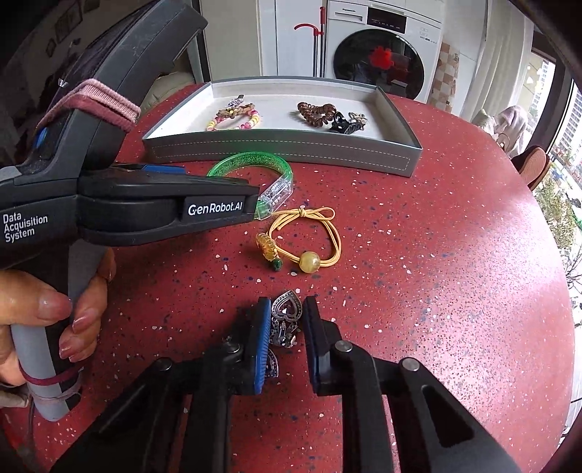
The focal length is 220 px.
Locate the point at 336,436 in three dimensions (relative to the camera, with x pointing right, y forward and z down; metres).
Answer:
(0.029, 0.089, 0.103)

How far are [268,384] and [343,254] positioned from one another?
3.81 inches

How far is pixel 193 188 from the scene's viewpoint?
0.076 metres

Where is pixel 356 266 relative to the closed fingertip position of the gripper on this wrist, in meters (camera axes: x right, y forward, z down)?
(0.047, 0.016, -0.025)

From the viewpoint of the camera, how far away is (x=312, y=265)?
0.446 ft

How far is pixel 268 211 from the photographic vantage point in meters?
0.165

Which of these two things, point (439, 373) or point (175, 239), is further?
point (175, 239)

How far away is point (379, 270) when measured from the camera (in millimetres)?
143

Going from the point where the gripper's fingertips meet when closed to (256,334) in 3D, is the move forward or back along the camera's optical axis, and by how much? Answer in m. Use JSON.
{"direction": "back", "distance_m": 0.044}

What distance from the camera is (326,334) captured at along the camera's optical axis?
8.8 cm

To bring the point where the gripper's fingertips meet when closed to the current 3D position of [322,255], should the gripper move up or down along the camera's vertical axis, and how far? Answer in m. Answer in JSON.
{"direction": "up", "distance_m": 0.032}

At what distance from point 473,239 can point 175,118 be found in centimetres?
37.6

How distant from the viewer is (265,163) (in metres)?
0.200

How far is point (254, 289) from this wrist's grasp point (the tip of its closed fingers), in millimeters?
24

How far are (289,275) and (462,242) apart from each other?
15.8cm

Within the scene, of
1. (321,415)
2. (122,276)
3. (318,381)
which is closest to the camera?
(318,381)

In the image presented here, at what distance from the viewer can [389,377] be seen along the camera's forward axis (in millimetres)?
65

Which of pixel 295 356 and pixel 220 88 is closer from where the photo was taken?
pixel 295 356

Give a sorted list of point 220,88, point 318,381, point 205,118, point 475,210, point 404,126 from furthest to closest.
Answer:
point 220,88 > point 205,118 > point 404,126 > point 475,210 > point 318,381

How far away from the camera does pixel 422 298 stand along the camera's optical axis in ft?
0.427

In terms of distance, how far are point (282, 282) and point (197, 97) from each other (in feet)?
1.074

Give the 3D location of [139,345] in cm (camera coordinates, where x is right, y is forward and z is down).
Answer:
(-9.7, 11.6, 6.5)

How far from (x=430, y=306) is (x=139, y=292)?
0.206m

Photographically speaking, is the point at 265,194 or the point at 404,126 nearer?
the point at 265,194

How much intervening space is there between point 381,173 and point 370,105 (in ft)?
0.646

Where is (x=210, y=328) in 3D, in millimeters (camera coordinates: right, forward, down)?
(-45, 125, 48)

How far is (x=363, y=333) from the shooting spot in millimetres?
121
